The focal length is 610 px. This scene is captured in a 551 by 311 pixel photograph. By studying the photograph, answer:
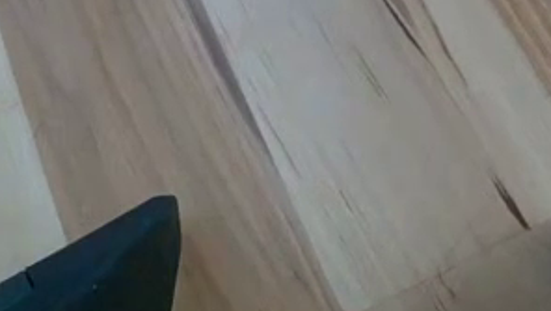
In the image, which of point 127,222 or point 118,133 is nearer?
point 127,222

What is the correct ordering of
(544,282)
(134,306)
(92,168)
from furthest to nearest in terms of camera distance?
(92,168), (544,282), (134,306)

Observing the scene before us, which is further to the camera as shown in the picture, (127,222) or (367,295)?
(367,295)

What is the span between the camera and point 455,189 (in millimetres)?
117

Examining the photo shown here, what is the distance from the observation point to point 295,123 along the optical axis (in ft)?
0.414

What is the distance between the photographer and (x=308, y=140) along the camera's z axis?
0.410ft

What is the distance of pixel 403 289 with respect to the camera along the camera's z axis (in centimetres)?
11.5

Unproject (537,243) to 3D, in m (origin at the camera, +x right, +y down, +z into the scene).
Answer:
(0.050, 0.017, 0.112)

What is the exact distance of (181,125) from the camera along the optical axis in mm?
130

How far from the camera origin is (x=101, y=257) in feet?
0.262

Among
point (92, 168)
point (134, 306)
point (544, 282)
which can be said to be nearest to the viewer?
point (134, 306)

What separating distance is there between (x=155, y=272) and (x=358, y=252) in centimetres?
4.3

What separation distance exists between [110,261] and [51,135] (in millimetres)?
66

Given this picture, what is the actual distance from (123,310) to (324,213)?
50 millimetres

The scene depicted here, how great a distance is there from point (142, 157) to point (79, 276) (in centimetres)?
5.8

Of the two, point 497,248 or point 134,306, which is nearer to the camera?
point 134,306

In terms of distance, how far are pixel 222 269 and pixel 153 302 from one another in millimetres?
31

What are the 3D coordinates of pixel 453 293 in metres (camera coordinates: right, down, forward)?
(0.034, 0.026, 0.113)

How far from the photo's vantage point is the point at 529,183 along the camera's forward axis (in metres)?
0.115

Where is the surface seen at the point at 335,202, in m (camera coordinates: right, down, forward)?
(0.012, 0.009, 0.121)

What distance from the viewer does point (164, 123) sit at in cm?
13.1

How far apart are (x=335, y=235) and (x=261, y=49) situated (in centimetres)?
4.3

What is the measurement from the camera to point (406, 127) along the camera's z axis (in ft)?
0.400
